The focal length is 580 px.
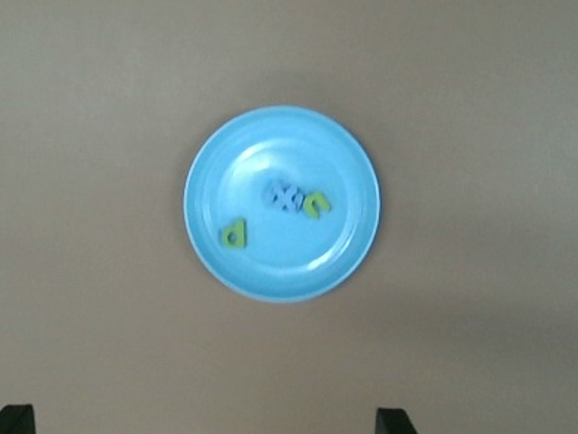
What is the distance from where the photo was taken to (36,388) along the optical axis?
2.108 feet

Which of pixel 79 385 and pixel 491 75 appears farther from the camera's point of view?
pixel 79 385

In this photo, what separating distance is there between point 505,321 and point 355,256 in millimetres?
174

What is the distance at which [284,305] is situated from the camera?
2.045ft

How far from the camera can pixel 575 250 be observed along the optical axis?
608mm

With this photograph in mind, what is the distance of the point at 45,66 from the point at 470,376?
56.4 cm

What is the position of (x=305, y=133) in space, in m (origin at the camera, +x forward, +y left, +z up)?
(0.592, -0.015, 0.085)

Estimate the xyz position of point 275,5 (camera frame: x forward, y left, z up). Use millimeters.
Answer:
(590, 15, 216)

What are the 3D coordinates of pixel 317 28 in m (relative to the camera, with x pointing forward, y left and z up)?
(0.592, -0.028, 0.191)

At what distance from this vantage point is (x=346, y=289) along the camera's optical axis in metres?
0.619

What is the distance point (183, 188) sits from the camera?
614mm

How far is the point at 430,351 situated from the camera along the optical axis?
624mm

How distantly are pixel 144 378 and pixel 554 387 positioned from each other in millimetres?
441

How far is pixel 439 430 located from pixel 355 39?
0.423 meters

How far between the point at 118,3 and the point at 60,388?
434mm

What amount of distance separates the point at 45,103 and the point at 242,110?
217mm

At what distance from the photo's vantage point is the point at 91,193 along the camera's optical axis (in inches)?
24.27

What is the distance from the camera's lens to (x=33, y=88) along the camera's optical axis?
0.606 meters

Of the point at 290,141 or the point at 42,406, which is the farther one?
the point at 42,406

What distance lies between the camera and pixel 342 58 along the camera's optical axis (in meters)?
0.594
